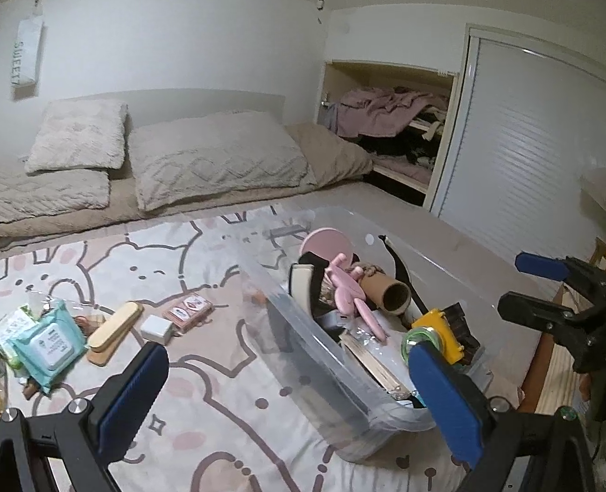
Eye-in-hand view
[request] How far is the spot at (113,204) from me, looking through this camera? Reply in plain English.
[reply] The spot at (113,204) appears at a camera distance of 29.9in.
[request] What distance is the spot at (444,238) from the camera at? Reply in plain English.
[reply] Judging by eye, the spot at (444,238) is 37.6in from the camera.
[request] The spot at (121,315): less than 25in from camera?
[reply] yes
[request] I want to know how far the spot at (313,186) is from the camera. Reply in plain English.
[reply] From the viewpoint of this photo, the spot at (313,186) is 45.2in away.
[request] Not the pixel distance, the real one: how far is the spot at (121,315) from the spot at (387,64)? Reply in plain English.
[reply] The straight-line distance between the spot at (121,315) and the spot at (387,64) is 53.7in.
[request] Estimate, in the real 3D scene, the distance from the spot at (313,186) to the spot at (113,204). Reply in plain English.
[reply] The spot at (313,186) and the spot at (113,204) are 29.7in apart.
